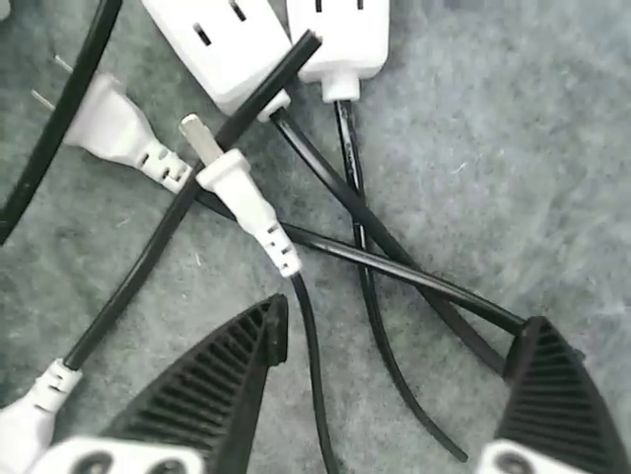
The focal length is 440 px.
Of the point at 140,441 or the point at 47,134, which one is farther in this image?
the point at 47,134

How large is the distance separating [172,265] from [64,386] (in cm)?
5.2

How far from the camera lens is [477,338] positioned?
0.493 feet

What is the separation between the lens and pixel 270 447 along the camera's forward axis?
0.16 m

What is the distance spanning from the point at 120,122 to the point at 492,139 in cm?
11.8

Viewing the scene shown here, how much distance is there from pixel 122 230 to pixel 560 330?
15.0 centimetres

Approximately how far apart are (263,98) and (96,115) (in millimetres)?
53

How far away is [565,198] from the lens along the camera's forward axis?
0.487 ft

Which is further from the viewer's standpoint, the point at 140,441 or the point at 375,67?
the point at 375,67

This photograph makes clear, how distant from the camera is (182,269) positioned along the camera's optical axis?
0.15 metres

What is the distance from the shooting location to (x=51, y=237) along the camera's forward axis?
0.14m

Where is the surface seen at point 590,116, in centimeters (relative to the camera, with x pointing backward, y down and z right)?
(-14.8, -4.0, 8.8)

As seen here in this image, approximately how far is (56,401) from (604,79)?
208 mm

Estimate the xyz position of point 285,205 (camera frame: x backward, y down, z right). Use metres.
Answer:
(-0.150, -0.011, -0.013)

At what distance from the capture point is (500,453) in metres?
0.07

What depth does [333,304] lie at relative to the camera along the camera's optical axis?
15.6 cm

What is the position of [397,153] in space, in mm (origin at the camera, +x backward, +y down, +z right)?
(-146, -28, 24)

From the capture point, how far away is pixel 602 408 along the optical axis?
84mm

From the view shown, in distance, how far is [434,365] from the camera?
0.16 meters

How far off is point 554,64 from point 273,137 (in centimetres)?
9.5
